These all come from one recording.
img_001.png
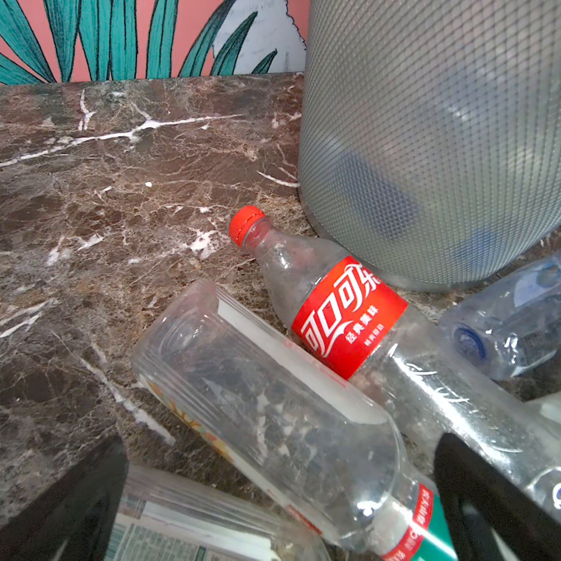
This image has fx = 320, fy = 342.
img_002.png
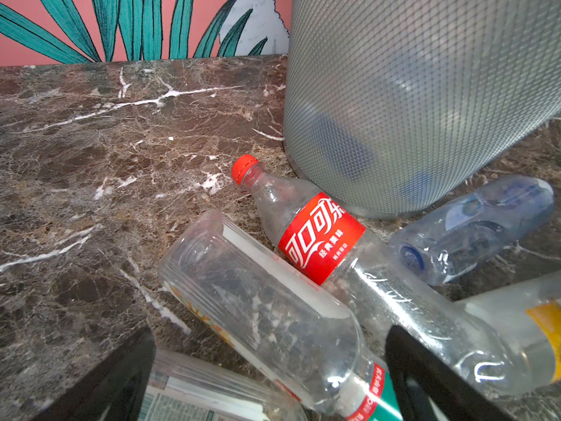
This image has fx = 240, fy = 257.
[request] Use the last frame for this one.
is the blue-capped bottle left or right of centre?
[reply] Right.
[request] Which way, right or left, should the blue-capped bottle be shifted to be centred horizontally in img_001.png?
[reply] Left.
